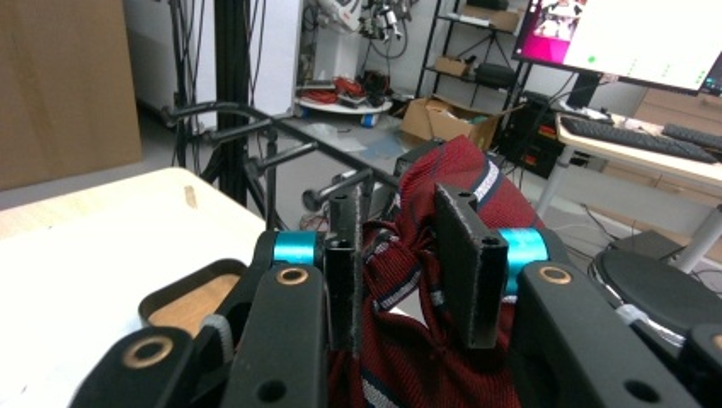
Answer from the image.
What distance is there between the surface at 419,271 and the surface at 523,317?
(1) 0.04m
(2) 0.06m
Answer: (1)
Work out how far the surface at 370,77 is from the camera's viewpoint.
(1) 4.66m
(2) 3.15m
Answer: (2)
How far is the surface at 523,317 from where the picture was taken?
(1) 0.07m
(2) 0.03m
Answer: (1)
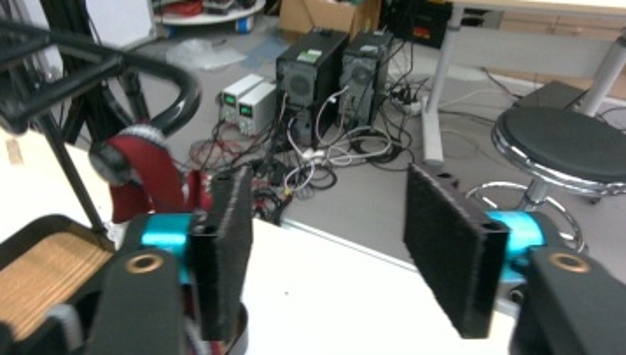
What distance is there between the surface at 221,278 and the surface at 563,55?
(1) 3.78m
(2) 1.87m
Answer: (2)
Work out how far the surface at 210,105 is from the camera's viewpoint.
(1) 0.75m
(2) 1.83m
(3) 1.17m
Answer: (2)
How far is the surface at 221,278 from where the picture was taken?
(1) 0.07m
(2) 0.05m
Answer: (1)
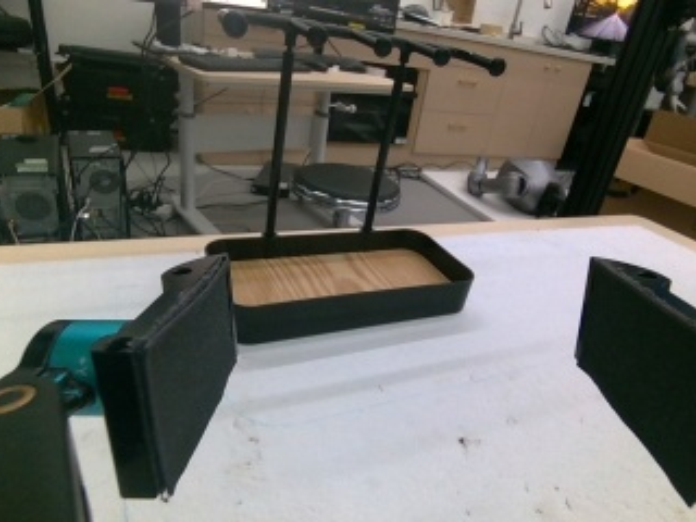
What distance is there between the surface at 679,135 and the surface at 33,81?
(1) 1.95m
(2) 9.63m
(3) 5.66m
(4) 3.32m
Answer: (4)
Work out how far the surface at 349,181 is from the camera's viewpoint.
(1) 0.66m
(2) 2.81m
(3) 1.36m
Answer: (3)
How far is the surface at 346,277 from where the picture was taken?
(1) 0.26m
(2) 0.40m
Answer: (2)
